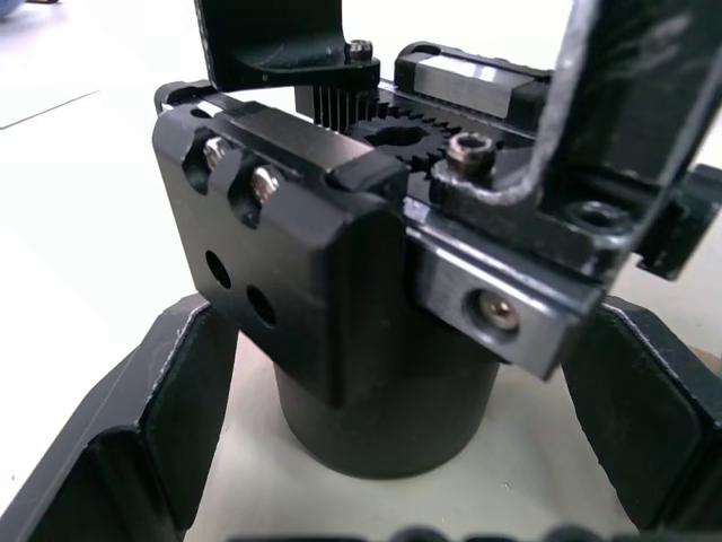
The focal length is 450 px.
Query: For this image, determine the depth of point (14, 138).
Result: roughly 190 millimeters
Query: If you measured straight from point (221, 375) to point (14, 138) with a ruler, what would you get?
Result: roughly 183 millimeters
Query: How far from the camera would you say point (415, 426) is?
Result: roughly 75 millimeters
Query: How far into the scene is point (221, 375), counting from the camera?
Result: roughly 83 millimeters
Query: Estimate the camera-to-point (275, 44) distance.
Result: roughly 65 millimeters
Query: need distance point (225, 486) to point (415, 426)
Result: roughly 41 millimeters
